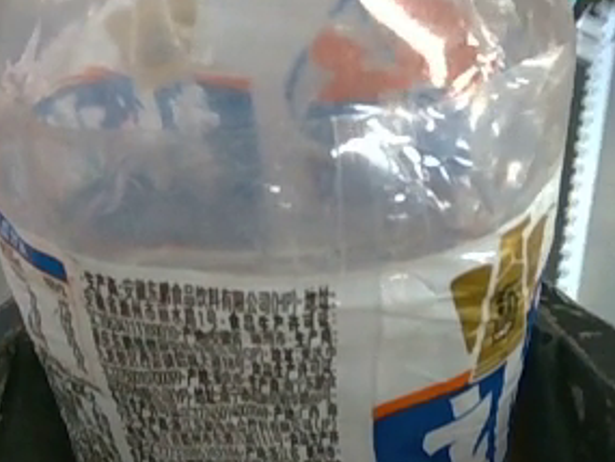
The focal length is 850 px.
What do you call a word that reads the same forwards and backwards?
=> A palindrome
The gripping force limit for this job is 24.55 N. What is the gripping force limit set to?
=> 24.55 N
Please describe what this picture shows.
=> A close-up of a clear plastic bottle with a white, blue and orange label covered in small printed Chinese text, with dark shapes at the lower left and right edges.
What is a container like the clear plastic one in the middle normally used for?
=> Holding drinks
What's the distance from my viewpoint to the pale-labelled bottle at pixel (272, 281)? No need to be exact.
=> 7 cm
